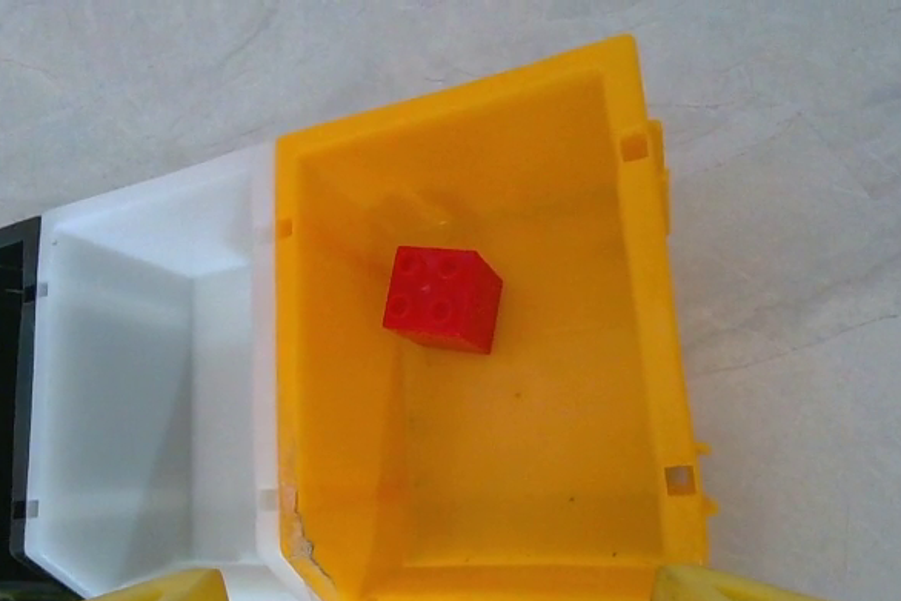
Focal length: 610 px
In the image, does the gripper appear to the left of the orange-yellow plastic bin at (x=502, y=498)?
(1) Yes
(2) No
1
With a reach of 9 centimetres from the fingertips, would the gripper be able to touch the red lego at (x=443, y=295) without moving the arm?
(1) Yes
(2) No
2
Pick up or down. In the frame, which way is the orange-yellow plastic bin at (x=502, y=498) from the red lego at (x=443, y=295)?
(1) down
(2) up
1
